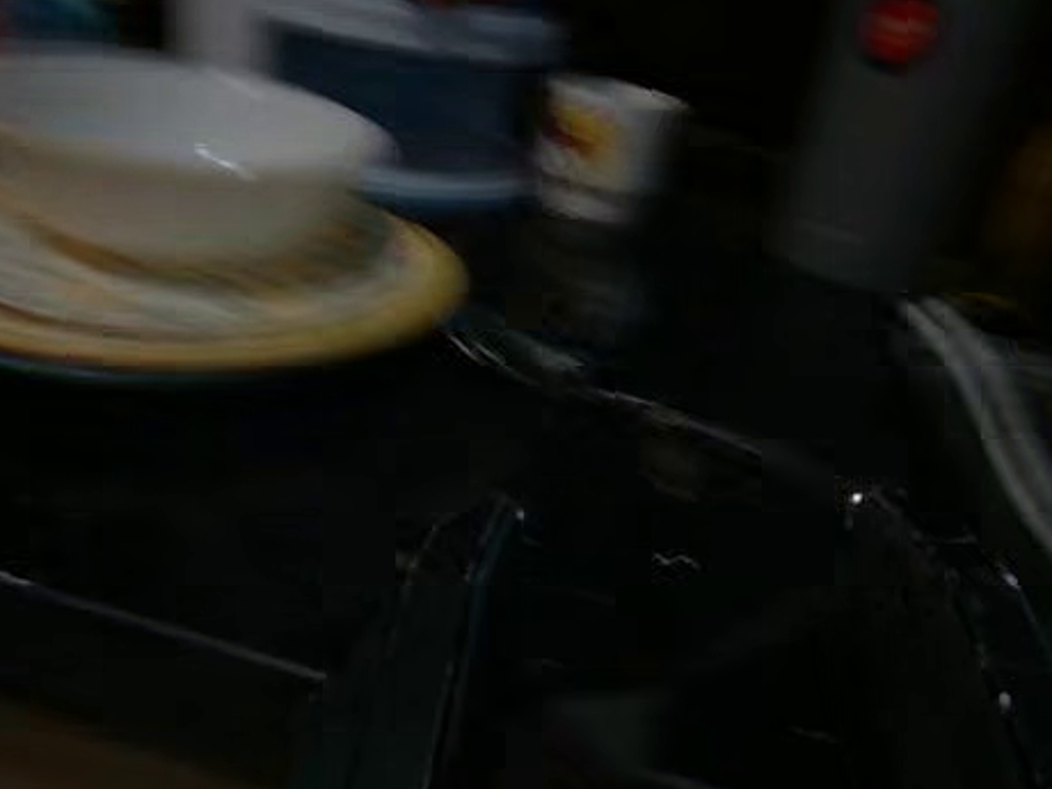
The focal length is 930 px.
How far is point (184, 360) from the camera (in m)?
0.270
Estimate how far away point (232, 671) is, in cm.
20.1
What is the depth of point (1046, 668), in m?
0.075
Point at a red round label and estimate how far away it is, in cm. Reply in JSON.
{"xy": [902, 24], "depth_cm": 53.4}
